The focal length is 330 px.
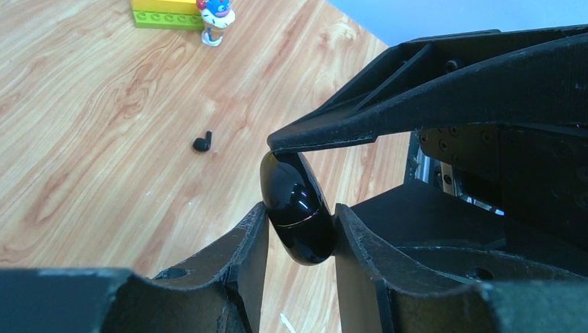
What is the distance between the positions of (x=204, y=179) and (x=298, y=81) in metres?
0.217

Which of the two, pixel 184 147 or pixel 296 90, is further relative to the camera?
pixel 296 90

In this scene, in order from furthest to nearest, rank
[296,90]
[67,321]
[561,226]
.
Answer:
[296,90] → [561,226] → [67,321]

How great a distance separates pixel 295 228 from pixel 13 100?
330 millimetres

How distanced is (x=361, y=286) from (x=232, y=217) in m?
0.288

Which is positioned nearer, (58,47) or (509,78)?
(509,78)

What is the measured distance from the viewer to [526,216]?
0.412ft

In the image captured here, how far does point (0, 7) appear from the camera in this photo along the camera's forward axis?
342 millimetres

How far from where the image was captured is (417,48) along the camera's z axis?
0.456 ft

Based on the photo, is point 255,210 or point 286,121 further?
point 286,121

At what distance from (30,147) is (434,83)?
343mm

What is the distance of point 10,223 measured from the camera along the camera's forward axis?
0.270m

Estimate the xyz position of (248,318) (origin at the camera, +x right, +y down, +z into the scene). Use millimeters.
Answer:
(-12, 39, 83)

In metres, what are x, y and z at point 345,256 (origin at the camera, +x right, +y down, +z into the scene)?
(0.017, 0.029, 0.107)

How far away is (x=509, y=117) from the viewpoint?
0.093m

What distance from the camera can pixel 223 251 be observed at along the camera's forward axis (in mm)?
92

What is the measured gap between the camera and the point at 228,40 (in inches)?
18.17

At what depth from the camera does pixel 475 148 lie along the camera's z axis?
0.455 ft

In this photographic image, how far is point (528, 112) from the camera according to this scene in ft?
0.292

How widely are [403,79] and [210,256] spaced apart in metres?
0.100

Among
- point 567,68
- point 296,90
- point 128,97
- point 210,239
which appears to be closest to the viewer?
point 567,68

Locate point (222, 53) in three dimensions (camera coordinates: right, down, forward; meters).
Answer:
(-0.096, -0.152, 0.448)

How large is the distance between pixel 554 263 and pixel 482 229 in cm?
2.7
